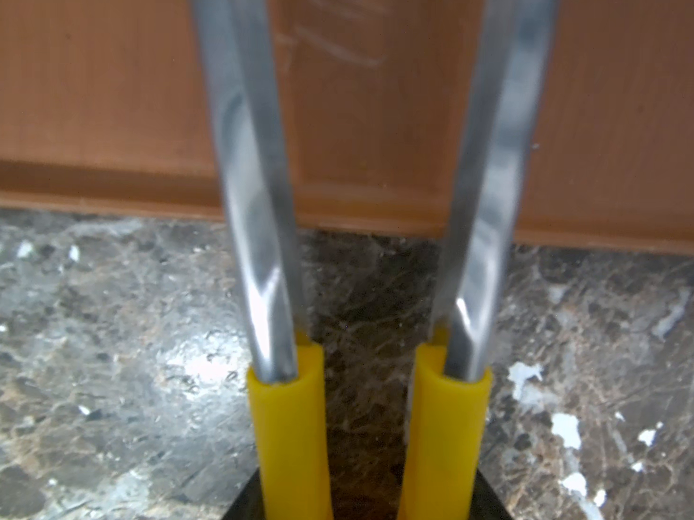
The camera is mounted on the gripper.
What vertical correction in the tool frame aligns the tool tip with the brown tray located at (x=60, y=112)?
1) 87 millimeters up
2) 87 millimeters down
1
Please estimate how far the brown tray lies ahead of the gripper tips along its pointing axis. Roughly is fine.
17 millimeters
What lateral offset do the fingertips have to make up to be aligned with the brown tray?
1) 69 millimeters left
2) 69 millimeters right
1
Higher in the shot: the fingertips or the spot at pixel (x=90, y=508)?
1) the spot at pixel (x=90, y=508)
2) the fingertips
2
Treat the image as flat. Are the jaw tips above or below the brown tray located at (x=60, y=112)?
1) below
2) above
1
